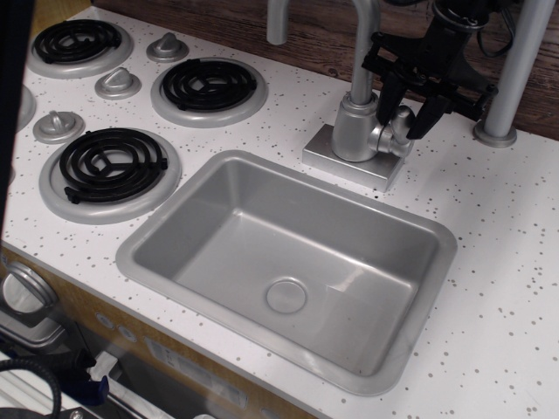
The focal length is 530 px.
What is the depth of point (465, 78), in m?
0.396
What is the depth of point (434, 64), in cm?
39.0
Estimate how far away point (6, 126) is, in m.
0.137
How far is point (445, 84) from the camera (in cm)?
41.7
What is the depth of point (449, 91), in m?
0.405
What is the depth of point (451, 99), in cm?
40.1
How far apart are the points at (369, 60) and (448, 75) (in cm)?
6.3
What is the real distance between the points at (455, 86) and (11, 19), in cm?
34.6
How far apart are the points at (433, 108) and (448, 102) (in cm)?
1.3
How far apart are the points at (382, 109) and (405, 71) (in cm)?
3.7
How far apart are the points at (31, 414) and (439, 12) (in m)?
0.342
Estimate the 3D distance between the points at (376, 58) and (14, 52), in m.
0.333
